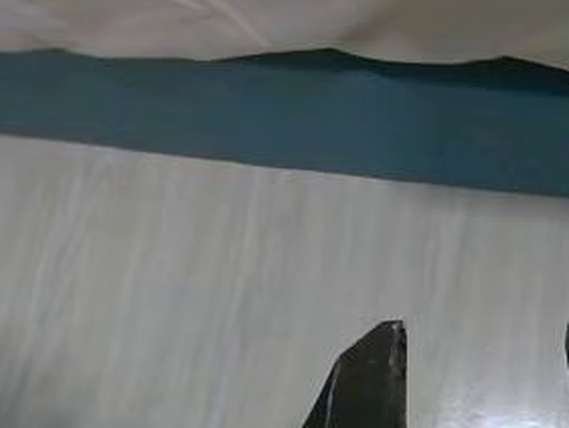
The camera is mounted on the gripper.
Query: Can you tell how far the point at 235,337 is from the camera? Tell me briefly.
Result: The depth of the point at 235,337 is 28.6 inches.
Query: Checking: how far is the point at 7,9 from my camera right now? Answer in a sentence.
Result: From the viewpoint of this photo, the point at 7,9 is 24.9 inches away.
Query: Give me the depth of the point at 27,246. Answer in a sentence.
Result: Measured from the camera, the point at 27,246 is 32.0 inches away.
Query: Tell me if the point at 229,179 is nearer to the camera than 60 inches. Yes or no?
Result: yes
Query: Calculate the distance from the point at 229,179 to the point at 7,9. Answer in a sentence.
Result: distance from the point at 229,179 to the point at 7,9 is roughly 9.7 inches
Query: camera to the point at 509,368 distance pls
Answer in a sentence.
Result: The range from the camera to the point at 509,368 is 26.4 inches.
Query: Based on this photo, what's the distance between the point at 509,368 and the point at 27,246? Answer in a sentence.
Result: The direct distance between the point at 509,368 and the point at 27,246 works out to 18.0 inches.
